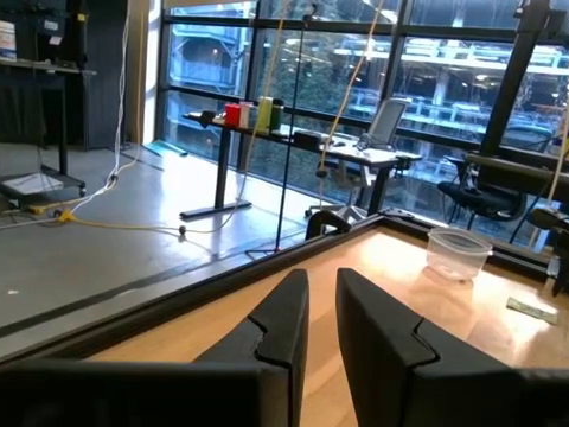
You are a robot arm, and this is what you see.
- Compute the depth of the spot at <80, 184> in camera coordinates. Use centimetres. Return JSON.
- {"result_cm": 295.7}
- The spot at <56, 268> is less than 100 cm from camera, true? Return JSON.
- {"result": false}
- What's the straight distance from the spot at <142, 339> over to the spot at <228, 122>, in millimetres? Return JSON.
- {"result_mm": 2267}
